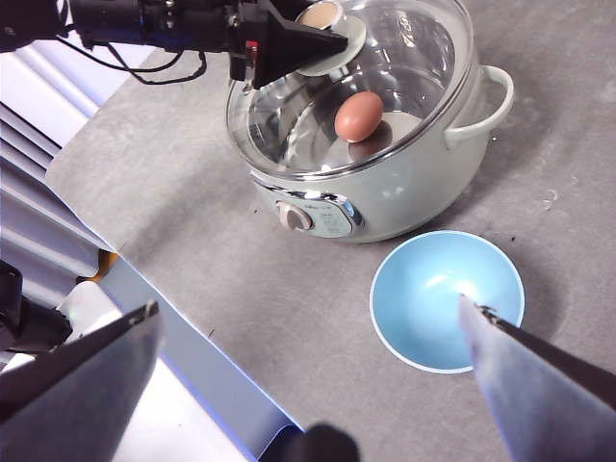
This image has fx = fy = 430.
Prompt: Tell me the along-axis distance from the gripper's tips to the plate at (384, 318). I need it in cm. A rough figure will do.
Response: 21cm.

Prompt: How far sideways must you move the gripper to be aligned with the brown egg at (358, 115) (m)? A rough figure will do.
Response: 0.04m to the right.

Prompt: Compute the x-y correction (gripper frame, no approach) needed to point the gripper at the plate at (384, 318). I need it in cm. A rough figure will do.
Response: 6cm to the right, then 14cm down.

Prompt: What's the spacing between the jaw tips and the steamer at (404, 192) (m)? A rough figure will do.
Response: 0.26m.

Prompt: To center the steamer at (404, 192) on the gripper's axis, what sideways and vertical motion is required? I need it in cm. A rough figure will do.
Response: 8cm to the right, then 3cm down.

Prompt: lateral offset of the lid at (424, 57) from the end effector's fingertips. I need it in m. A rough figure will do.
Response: 0.11m to the right.

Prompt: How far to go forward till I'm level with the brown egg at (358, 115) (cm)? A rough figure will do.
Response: 34cm.

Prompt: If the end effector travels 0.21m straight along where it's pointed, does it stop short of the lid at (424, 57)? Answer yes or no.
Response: Yes.

